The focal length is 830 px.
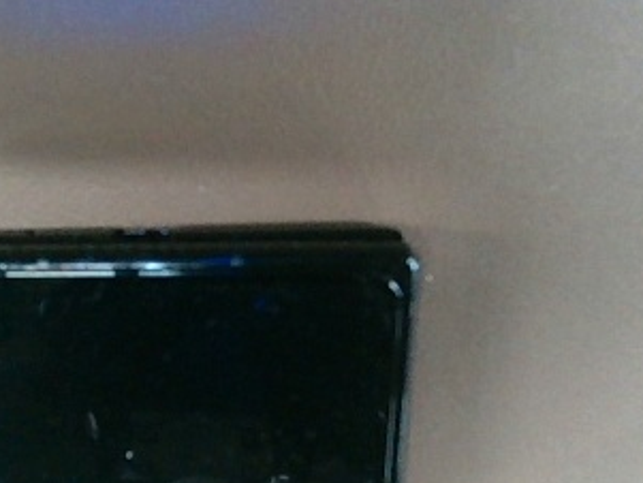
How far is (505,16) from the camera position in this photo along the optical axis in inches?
4.26

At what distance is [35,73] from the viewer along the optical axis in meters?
0.104

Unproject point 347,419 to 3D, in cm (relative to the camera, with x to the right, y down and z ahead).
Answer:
(0.3, 2.5, 11.5)

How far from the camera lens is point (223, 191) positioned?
11.2cm

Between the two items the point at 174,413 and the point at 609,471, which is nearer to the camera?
the point at 174,413

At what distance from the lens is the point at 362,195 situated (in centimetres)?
11.4

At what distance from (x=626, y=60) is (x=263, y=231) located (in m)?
0.051

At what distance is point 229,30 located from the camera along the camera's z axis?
4.13 inches

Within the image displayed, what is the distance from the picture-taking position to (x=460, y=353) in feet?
0.409

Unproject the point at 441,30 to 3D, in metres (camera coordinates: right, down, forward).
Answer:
(0.014, -0.026, 0.108)

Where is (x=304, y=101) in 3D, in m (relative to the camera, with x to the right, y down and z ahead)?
(-0.003, -0.018, 0.109)

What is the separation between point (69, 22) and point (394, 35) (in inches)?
1.58

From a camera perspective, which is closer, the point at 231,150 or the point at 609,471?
the point at 231,150

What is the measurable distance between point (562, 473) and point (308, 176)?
0.215 feet

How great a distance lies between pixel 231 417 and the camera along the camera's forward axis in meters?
0.115

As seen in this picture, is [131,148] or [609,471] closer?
[131,148]

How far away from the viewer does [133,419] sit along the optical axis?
0.114 m

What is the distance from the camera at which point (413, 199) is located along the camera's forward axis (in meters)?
0.115

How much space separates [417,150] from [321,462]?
4.5 centimetres

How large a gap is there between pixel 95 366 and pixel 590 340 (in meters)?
0.073

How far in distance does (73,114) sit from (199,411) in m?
0.044
